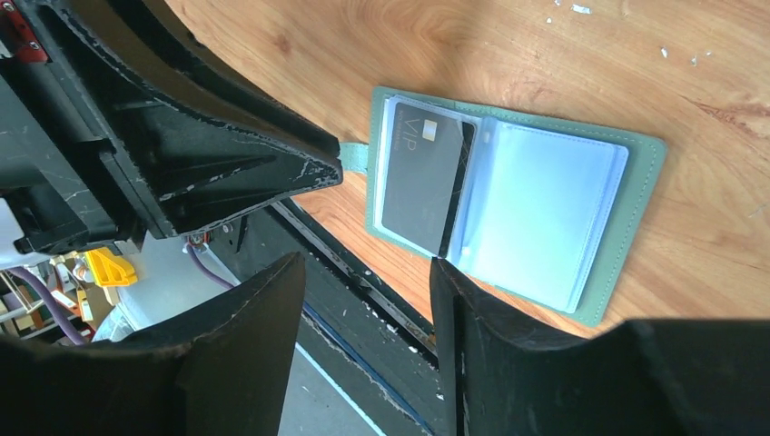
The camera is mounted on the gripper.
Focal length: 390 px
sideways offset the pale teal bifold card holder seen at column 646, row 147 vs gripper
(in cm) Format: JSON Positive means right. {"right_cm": 12.0}
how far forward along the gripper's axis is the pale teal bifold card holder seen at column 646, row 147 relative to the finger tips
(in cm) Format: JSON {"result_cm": 4.8}
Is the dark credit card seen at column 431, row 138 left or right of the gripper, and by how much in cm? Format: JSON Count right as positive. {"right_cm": 3.5}
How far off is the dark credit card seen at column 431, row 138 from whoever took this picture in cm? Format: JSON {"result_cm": 22.5}
